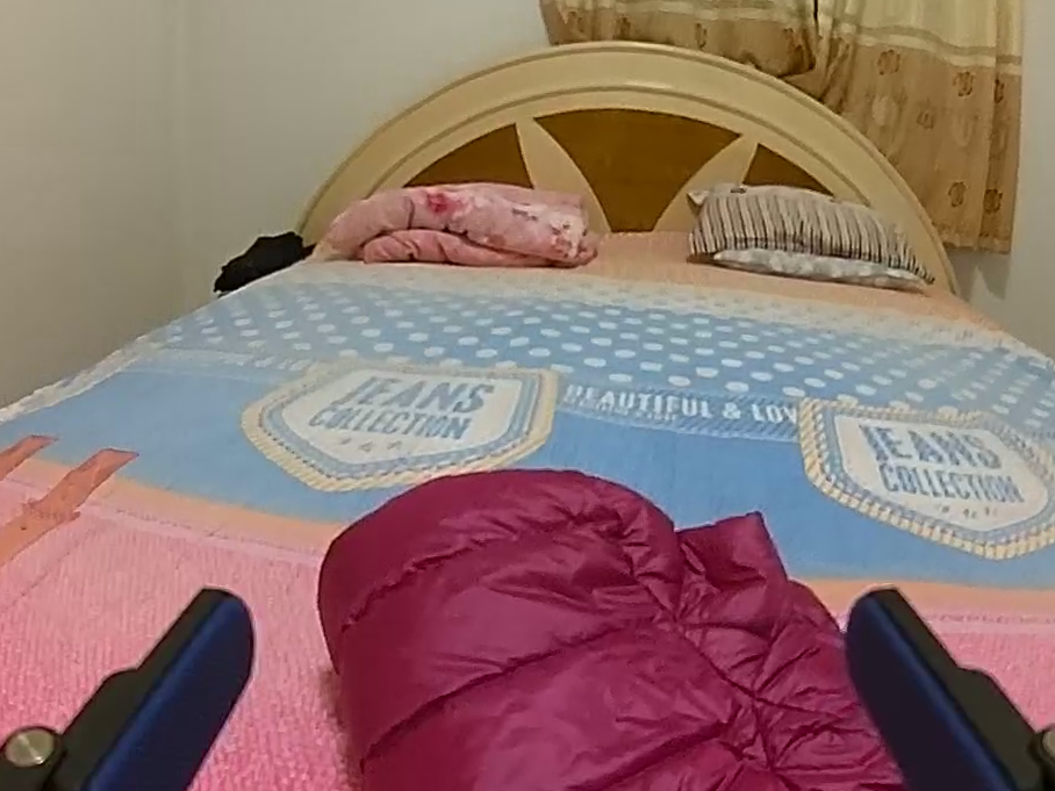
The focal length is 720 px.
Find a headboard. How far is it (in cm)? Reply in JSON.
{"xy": [623, 99], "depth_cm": 179.8}
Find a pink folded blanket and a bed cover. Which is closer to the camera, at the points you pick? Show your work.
Pink folded blanket: pixel (472, 227), depth ≈ 144.5 cm
Bed cover: pixel (42, 645), depth ≈ 35.9 cm
Compare the depths: 35.9 < 144.5
Closer: bed cover
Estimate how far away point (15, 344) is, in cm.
139.7
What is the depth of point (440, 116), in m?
1.87
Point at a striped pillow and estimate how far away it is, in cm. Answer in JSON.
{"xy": [809, 238], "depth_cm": 159.7}
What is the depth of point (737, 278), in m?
1.52
